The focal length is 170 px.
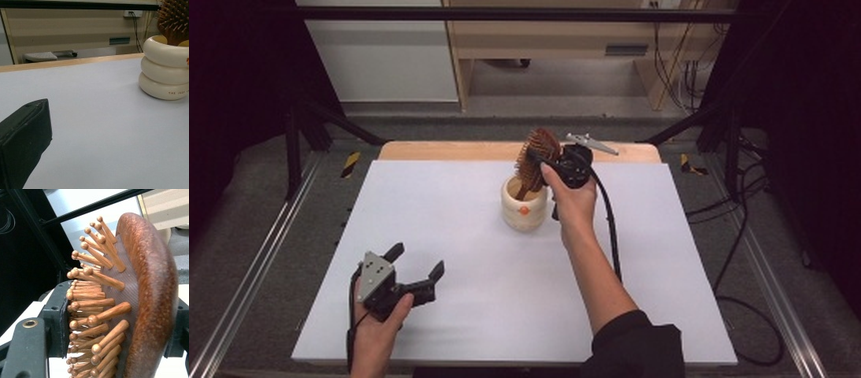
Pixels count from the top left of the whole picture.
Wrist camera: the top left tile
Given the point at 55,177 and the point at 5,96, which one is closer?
the point at 55,177

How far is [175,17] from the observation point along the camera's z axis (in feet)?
0.88

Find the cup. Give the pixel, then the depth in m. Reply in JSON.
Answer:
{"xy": [170, 68], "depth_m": 0.273}

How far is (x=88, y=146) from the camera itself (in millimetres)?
218

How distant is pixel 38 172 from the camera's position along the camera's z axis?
0.620 feet

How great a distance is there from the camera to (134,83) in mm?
360

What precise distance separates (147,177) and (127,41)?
1553 mm

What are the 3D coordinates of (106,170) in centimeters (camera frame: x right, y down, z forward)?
(1.4, 8.4, 18.8)

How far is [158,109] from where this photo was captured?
28.0 centimetres

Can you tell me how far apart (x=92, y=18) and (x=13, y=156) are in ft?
4.85

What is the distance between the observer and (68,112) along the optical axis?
278mm

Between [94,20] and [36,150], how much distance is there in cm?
147.8

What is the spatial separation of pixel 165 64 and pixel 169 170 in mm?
165

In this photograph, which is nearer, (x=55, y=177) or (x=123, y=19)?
(x=55, y=177)

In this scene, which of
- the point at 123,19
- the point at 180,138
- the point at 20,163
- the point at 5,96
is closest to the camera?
the point at 20,163

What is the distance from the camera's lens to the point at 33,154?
0.251ft

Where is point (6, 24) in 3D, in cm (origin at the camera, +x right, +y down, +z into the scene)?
(-59.9, -48.6, 124.6)

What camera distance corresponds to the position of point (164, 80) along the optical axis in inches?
11.17
